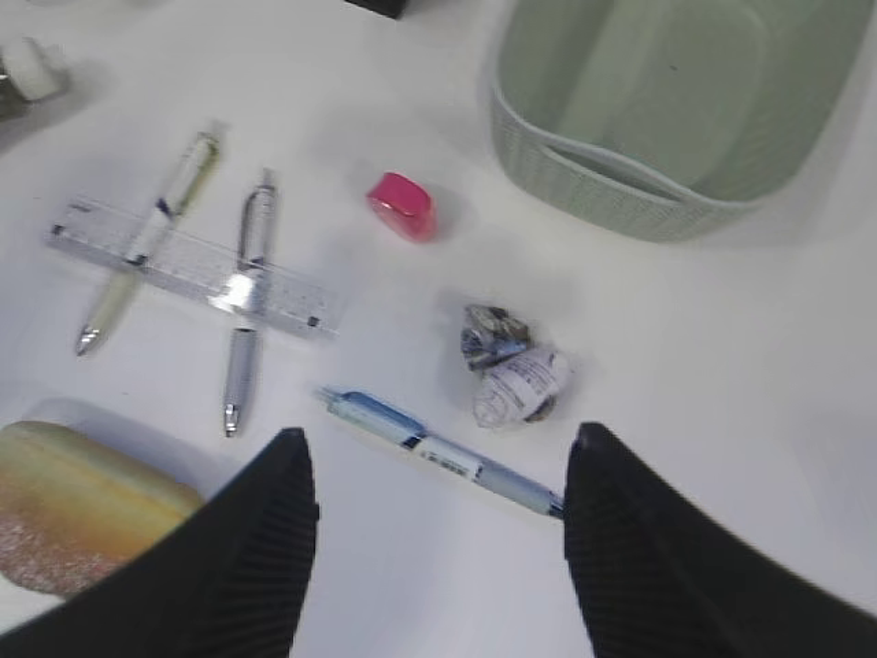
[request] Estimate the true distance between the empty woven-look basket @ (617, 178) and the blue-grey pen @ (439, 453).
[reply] roughly 6.2 inches
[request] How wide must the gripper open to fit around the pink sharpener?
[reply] roughly 1.6 inches
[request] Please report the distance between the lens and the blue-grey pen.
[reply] roughly 13.3 inches
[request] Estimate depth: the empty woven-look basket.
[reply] roughly 12.0 inches
